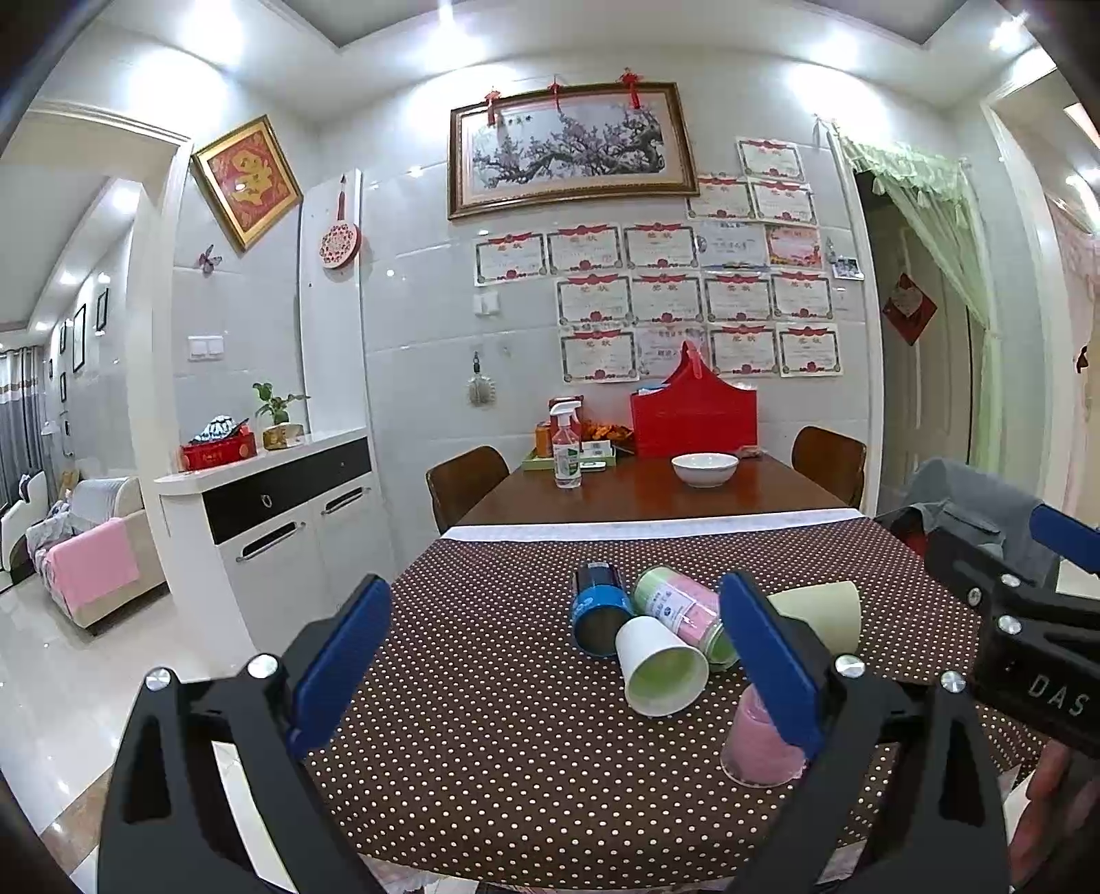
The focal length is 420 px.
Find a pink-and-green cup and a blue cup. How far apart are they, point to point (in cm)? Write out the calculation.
Pink-and-green cup: at (677, 606), depth: about 39.4 cm
Blue cup: at (599, 609), depth: about 40.5 cm
Offset in the image plane: about 7.8 cm
Depth offset = 40.5 - 39.4 = 1.1 cm
Distance = sqrt(offset in the image plane^2 + depth offset^2) = sqrt(7.8^2 + 1.1^2) = 7.9 cm
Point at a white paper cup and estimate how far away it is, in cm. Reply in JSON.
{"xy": [661, 666], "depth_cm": 33.5}
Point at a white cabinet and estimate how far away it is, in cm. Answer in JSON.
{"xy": [275, 508], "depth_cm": 112.1}
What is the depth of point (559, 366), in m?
1.54
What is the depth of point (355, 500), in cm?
157.1
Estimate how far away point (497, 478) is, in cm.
133.1
